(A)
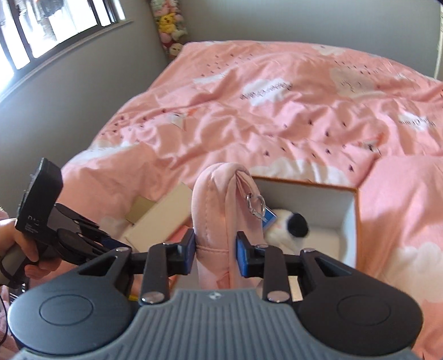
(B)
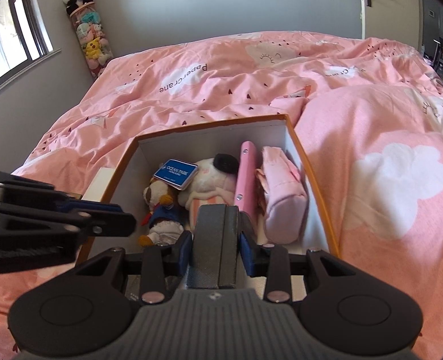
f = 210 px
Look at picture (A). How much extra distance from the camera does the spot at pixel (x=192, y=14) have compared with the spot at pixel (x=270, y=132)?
Just about 104.3 cm.
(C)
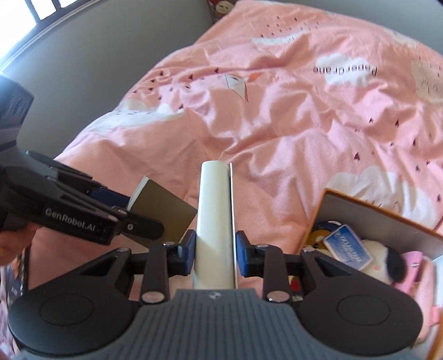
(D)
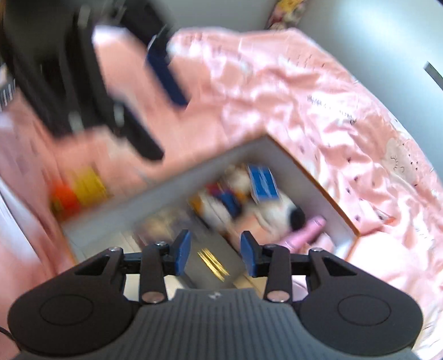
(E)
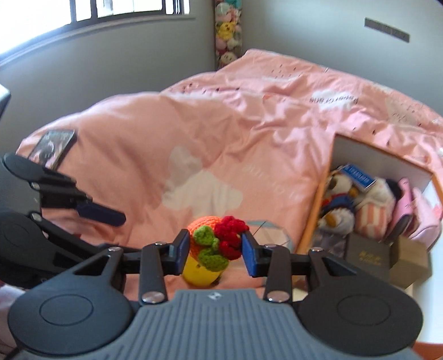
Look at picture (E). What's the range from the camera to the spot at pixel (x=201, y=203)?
Roughly 32.4 cm.
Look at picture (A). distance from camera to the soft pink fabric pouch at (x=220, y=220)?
12.2 cm.
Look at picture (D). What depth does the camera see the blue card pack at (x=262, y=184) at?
It's roughly 30.2 cm from the lens.
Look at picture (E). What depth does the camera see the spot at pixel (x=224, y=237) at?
It's roughly 13.3 cm from the lens.
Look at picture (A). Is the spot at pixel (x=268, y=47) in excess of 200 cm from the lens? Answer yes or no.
No
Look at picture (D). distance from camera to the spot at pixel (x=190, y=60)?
Estimated at 41.7 cm.
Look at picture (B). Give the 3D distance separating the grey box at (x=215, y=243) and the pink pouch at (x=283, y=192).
Straight line: 9.8 cm.
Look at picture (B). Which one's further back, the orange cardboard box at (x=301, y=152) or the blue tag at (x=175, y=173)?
That would be the blue tag.
